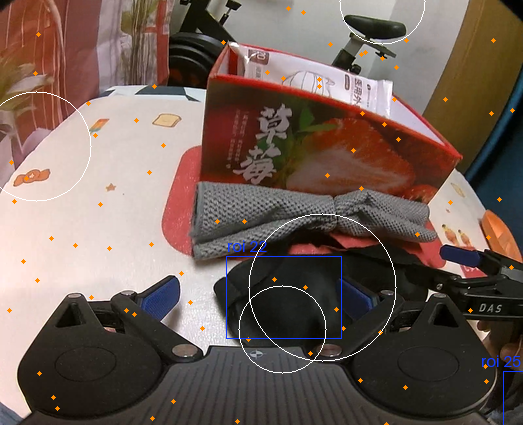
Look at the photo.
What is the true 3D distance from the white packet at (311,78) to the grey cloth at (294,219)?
24.4 cm.

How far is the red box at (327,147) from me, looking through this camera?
22.3 cm.

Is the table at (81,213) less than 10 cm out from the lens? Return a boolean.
False

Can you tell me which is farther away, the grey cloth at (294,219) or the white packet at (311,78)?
The white packet.

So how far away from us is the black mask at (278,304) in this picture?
18.9 cm.

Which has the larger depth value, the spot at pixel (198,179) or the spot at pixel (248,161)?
The spot at pixel (198,179).

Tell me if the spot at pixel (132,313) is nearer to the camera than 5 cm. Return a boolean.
False

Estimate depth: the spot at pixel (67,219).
19.9 cm.

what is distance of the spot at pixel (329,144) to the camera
22.1 cm.

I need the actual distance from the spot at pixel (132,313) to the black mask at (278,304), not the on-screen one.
13.2 cm.

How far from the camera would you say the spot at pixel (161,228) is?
22.2 cm.

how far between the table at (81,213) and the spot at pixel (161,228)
9.4 cm.

